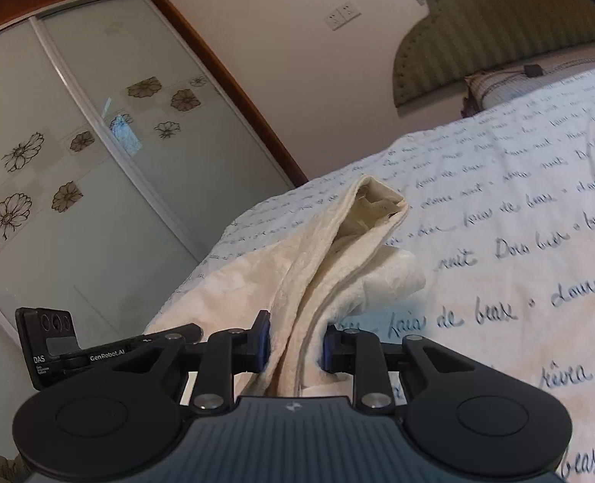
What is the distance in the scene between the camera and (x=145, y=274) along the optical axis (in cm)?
95.8

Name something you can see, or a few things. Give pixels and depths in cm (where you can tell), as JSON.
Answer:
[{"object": "pants", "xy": [335, 254]}, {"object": "sliding wardrobe door", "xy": [86, 166], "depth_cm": 84.7}]

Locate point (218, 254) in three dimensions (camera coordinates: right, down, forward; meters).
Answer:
(-0.207, 0.034, 0.733)

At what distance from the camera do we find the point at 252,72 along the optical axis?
1.403 m

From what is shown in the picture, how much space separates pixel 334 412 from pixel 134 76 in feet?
5.054

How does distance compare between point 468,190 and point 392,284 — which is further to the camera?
point 468,190

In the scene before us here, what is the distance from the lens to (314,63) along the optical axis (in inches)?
48.96

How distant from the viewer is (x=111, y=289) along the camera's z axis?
0.850 m

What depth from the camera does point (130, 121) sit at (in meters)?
1.028

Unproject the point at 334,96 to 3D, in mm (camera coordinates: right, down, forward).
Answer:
(189, -749, 1329)

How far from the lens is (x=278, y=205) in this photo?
0.786 m

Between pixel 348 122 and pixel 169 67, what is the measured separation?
102.2 centimetres

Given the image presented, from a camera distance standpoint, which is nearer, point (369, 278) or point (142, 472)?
point (142, 472)

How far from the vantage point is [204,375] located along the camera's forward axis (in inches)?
2.59

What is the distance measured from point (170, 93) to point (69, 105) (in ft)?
1.786

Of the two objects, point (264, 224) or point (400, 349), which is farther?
point (264, 224)

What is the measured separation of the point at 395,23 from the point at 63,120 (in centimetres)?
146.6

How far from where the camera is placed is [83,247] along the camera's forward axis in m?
0.801
